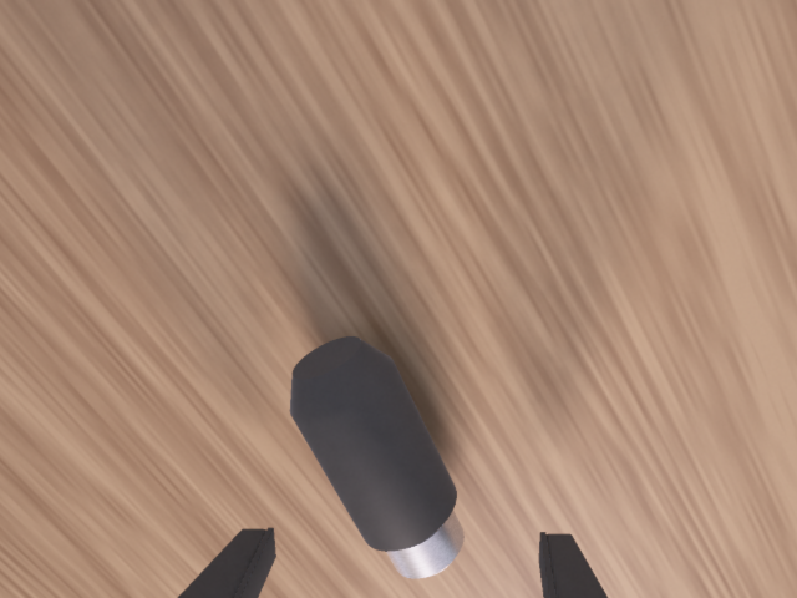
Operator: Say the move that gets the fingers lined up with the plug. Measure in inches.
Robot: Left 0.1 inches, up 1.2 inches
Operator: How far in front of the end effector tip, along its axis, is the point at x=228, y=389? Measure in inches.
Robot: Roughly 0.4 inches
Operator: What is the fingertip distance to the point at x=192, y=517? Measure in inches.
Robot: Roughly 2.3 inches
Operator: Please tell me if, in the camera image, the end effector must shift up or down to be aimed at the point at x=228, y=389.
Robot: Up
